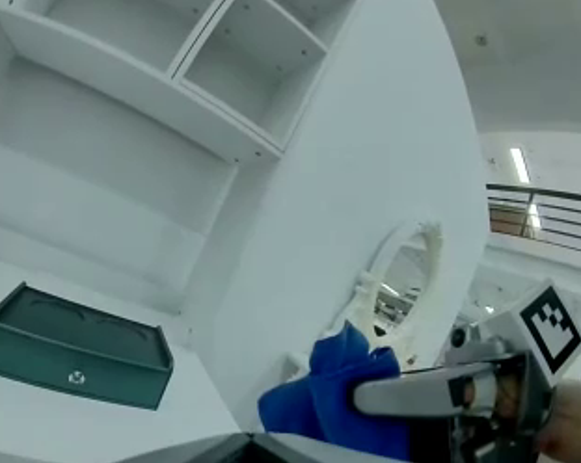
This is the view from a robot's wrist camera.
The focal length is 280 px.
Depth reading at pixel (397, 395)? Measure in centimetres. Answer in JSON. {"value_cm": 15.8}
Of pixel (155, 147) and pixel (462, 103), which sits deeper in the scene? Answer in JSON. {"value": "pixel (462, 103)"}
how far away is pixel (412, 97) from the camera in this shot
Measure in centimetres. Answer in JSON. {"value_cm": 123.4}
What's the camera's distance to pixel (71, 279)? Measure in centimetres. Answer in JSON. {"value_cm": 59.2}
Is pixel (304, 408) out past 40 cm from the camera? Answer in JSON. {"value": false}
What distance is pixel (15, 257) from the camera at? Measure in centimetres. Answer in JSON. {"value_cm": 50.8}
